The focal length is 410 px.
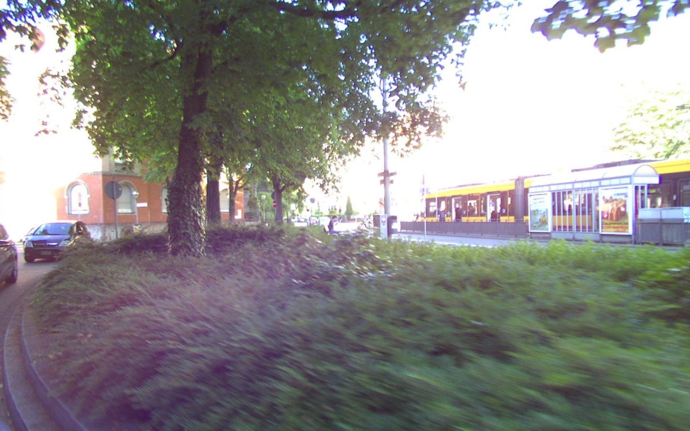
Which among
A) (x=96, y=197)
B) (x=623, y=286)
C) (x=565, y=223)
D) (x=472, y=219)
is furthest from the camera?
(x=96, y=197)

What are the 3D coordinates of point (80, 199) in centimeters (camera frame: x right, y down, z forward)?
(-1934, -111, 2933)

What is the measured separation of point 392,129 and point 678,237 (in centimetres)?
1126

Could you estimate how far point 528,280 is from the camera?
404 centimetres

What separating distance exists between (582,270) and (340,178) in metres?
25.2

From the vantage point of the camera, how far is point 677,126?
117 ft

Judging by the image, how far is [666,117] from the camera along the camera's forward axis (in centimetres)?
3389

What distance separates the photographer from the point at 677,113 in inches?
1451

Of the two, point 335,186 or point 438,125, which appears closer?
point 438,125

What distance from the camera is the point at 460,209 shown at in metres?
33.0

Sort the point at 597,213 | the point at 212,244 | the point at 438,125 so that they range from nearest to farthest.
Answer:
the point at 438,125 < the point at 212,244 < the point at 597,213

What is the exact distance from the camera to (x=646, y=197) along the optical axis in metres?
16.4

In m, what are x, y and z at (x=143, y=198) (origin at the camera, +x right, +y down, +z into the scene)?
(-17.59, -1.44, 35.30)

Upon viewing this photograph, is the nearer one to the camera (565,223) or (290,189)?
(565,223)

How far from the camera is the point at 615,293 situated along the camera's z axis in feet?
12.4

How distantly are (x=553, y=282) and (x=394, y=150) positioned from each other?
7.15m

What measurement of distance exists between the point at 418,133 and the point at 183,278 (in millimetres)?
6962

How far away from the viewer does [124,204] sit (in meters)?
33.9

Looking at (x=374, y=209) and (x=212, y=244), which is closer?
(x=212, y=244)

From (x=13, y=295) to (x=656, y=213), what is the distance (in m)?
19.7

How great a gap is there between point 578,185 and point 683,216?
4.24 m

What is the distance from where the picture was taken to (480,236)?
84.6 ft

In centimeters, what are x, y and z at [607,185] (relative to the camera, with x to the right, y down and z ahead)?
(1047, -115, 1723)
